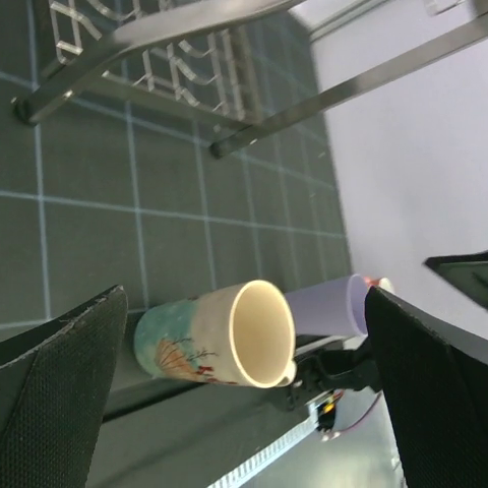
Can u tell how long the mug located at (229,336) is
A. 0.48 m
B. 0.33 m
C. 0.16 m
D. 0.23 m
C
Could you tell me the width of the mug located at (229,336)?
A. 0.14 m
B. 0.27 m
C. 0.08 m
C
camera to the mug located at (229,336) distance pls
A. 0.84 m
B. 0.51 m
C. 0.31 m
C
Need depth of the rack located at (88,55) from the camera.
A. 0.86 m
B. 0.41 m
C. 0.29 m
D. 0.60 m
C
